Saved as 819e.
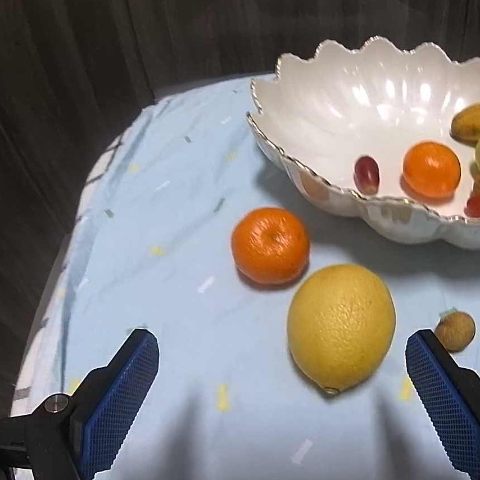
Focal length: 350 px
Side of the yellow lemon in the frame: right.
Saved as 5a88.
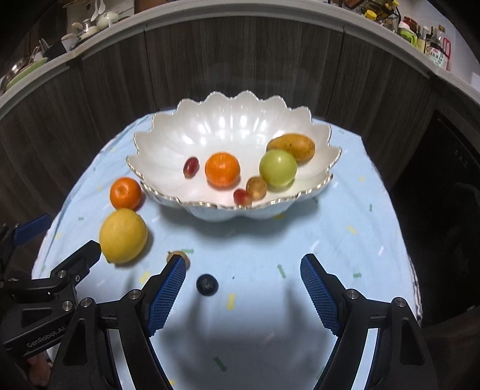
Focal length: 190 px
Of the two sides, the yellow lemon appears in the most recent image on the left.
